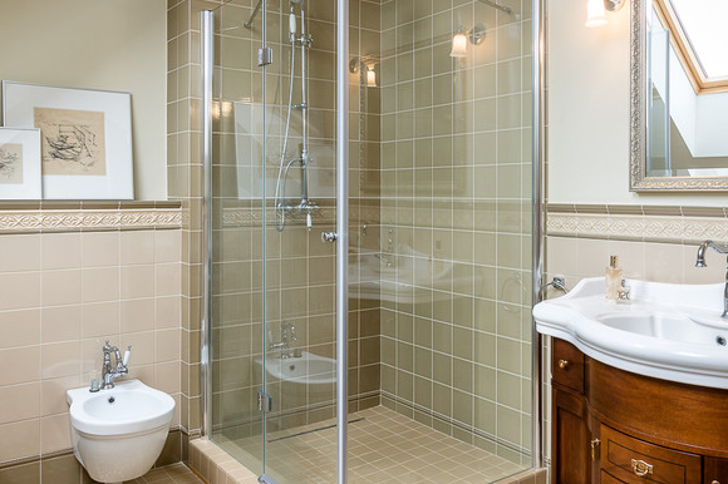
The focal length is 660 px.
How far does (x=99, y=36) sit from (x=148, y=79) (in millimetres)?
262

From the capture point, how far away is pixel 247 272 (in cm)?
281

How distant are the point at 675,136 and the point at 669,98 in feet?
0.44

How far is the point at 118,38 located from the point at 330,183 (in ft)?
4.79

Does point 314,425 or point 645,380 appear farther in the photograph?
point 314,425

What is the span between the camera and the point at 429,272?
102 inches

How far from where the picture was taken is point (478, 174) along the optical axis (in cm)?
261

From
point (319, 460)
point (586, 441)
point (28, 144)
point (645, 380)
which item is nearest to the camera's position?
point (645, 380)

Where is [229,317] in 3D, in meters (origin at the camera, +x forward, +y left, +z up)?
(2.98, 0.58, -0.33)

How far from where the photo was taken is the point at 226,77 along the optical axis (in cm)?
293

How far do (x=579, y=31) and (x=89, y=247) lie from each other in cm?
222

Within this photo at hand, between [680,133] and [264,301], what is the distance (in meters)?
1.66

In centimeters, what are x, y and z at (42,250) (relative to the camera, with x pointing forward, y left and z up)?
(288, 132, -3)

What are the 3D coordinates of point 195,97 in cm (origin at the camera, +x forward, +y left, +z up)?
(305, 74, 65)

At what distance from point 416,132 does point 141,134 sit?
4.65 feet

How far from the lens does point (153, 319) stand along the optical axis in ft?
10.4

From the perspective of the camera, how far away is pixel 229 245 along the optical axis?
2.94m

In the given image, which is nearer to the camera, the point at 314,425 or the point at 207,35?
the point at 314,425

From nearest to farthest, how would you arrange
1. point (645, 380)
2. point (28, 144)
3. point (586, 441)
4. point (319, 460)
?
point (645, 380) < point (586, 441) < point (319, 460) < point (28, 144)

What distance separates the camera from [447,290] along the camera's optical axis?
2.64 meters

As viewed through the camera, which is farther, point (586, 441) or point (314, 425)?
point (314, 425)

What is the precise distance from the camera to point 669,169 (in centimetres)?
219

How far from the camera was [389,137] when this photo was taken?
240 cm
